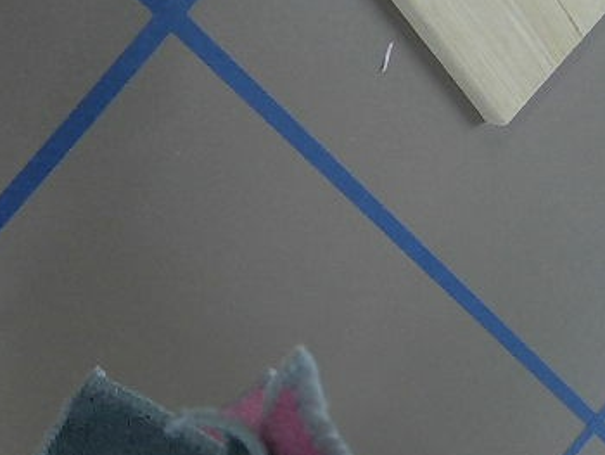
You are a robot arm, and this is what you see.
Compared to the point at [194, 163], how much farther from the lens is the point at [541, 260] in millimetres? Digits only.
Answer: 107
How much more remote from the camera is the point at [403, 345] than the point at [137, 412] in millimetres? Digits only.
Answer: 263
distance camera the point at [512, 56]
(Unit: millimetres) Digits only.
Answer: 416
